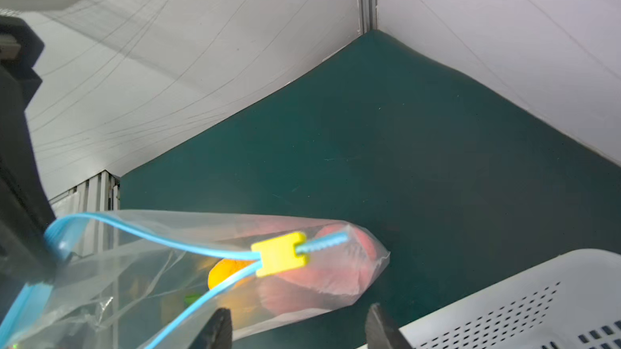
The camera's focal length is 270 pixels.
To grasp the white basket at column 554, row 342, the jaws have to slide right.
In the pointing direction, the distance still to close between the jaws and the white basket at column 554, row 342 is 112 mm.
